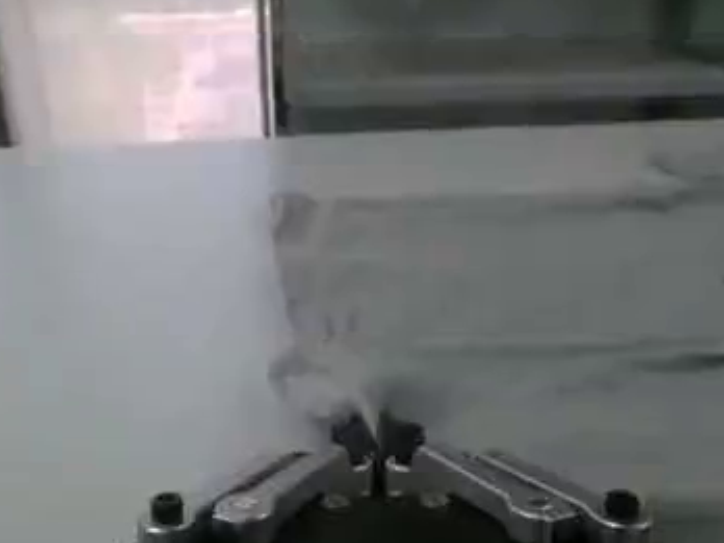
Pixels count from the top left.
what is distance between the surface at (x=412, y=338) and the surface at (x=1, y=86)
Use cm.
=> 172.1cm.
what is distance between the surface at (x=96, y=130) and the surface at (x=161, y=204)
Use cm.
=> 138.1cm.
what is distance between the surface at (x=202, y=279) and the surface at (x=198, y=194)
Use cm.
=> 15.1cm.
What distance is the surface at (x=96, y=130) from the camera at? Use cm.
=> 174.6cm.
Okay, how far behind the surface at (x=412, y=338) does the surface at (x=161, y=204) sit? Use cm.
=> 19.6cm.
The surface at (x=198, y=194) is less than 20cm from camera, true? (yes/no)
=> No.
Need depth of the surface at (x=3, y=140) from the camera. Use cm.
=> 172.8cm.
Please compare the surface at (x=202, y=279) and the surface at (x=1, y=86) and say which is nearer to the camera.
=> The surface at (x=202, y=279).
